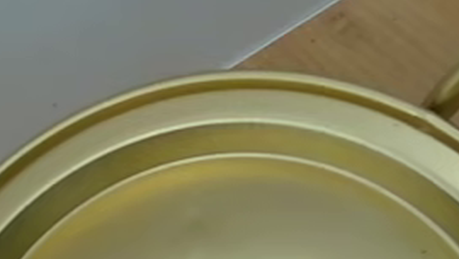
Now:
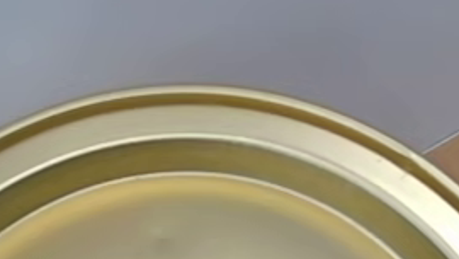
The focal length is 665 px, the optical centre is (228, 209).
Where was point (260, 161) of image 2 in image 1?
moved
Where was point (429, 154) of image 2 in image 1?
out of view
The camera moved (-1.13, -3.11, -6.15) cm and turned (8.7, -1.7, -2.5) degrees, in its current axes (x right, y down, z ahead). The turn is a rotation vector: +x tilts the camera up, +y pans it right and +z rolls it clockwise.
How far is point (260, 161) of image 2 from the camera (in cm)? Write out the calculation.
In image 1: it moved, so can't triangulate
Estimated depth ≈ 15.8 cm
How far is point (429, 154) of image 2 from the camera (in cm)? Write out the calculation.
In image 1: out of view, so can't triangulate
Estimated depth ≈ 33.0 cm
